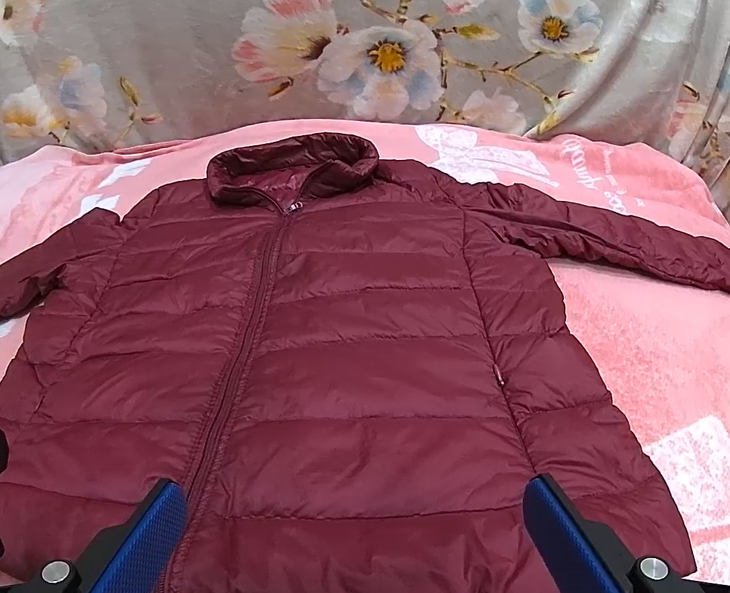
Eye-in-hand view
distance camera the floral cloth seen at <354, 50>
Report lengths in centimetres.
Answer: 63.3 cm
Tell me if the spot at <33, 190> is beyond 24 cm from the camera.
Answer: Yes
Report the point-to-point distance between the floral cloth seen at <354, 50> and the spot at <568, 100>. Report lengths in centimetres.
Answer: 39.9 cm
